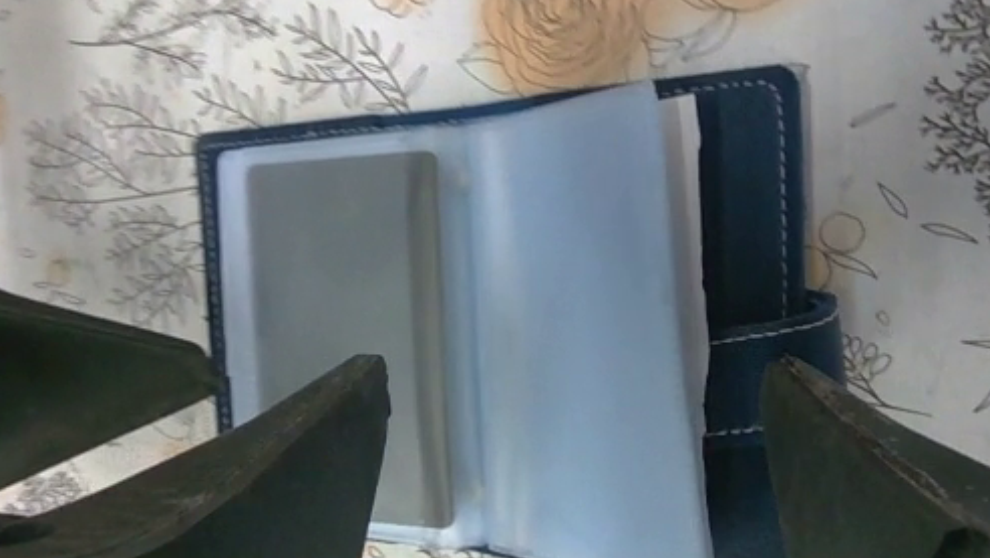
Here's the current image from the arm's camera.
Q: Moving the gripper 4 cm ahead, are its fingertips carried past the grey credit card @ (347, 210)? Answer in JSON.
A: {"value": false}
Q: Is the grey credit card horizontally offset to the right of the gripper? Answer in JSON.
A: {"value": false}
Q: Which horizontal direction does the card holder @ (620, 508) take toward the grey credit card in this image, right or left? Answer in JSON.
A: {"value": "left"}
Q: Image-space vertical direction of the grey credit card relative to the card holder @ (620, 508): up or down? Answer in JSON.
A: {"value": "up"}
